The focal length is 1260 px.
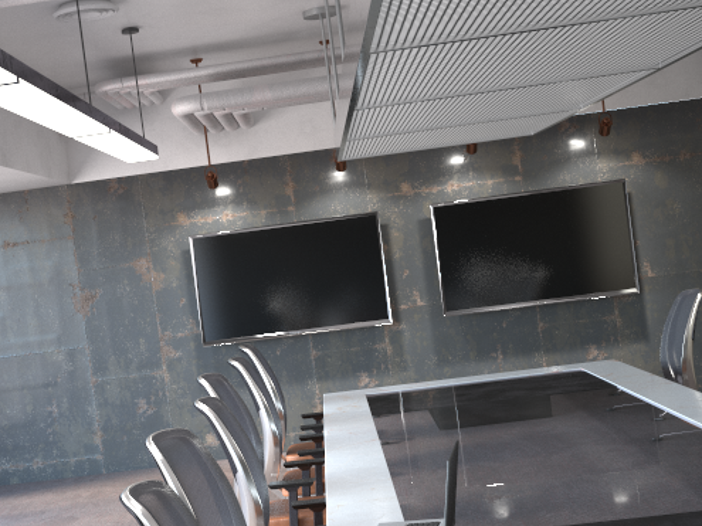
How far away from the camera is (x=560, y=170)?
1083 cm

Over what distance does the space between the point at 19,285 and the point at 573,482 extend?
7097 millimetres

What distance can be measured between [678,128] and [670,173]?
0.38m

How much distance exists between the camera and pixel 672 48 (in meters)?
5.12

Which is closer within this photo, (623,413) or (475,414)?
(623,413)

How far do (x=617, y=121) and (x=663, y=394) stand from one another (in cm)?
469

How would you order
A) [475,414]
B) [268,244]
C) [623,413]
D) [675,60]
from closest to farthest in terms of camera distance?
[675,60]
[623,413]
[475,414]
[268,244]

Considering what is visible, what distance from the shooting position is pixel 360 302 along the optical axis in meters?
10.7

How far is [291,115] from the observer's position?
10.8 m

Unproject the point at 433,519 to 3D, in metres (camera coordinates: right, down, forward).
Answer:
(0.27, 0.85, 4.22)

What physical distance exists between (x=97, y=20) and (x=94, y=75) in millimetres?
2239

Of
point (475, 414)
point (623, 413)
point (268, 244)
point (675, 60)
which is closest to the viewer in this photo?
point (675, 60)

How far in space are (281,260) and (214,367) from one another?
110 cm

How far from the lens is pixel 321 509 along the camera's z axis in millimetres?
5376

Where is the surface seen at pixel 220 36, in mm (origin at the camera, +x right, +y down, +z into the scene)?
(-961, -1669, 9231)

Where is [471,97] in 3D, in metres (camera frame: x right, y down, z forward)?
(0.55, -0.76, 5.89)

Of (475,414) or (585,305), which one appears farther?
(585,305)

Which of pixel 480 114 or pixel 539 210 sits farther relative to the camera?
pixel 539 210

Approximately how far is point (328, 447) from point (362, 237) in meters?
4.69

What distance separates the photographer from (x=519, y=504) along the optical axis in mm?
4439

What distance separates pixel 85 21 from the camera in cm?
799

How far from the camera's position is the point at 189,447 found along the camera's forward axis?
427 cm

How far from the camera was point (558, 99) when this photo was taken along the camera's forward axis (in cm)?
665
